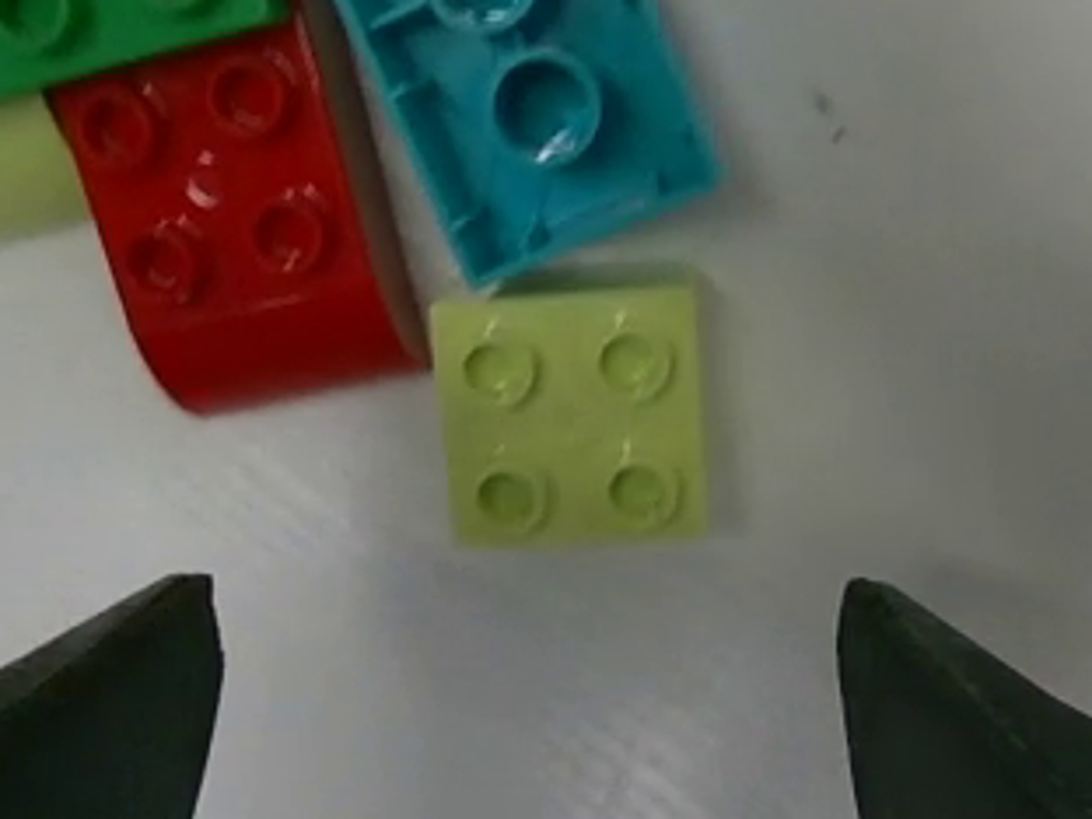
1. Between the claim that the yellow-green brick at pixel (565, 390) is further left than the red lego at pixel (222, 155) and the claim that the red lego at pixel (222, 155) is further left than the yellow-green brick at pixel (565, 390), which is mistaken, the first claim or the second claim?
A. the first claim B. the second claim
A
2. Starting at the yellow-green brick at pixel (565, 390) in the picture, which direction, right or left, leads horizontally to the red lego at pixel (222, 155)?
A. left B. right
A
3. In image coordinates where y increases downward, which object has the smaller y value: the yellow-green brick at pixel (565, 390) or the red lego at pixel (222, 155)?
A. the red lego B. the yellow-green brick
A
